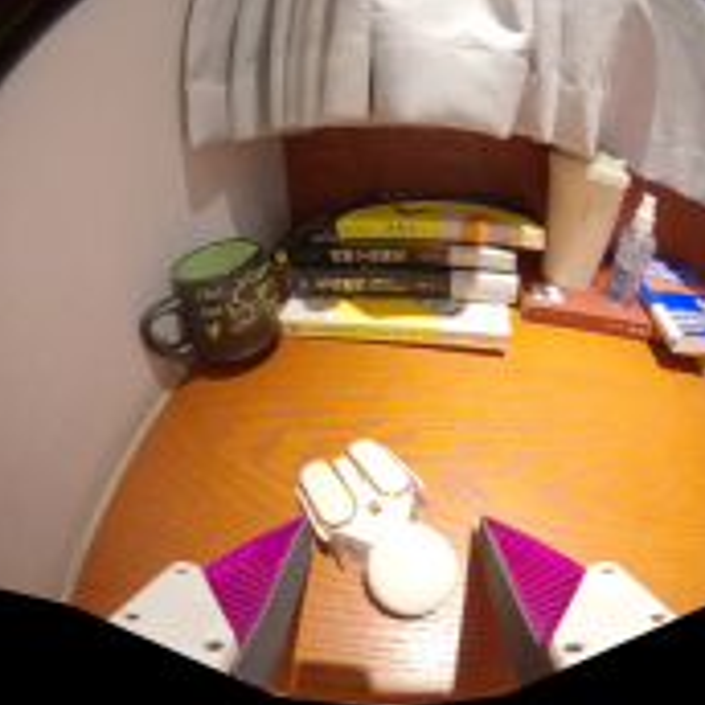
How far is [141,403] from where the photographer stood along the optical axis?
10.51 inches

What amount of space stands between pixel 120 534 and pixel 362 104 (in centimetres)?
34.7

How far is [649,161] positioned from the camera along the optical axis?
0.904 ft

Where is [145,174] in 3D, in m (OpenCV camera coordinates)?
(-0.173, -0.149, 0.227)

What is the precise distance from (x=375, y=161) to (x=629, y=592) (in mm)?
492

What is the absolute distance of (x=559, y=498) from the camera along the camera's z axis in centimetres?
18.9

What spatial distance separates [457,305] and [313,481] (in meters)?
0.206

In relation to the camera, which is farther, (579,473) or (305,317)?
(305,317)

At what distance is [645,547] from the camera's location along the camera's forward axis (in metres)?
0.144

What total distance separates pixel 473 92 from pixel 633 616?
270mm

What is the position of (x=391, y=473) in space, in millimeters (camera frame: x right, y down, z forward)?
(21, 67, 191)

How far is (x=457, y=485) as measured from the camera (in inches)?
8.21

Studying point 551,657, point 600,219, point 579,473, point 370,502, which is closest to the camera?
point 551,657

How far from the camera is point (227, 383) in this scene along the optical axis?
0.305 metres

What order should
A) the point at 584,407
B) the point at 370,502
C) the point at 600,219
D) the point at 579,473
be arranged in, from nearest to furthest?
the point at 370,502
the point at 579,473
the point at 584,407
the point at 600,219

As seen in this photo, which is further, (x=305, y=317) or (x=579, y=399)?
(x=305, y=317)

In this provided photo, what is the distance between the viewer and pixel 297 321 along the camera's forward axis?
336 mm

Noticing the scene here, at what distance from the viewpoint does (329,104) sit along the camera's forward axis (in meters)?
0.205

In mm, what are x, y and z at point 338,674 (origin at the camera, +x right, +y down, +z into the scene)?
(-13, 160, 124)

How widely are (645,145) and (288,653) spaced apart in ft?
1.889

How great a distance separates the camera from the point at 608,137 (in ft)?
0.819

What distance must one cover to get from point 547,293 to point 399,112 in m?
0.247

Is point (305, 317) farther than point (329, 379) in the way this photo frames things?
Yes
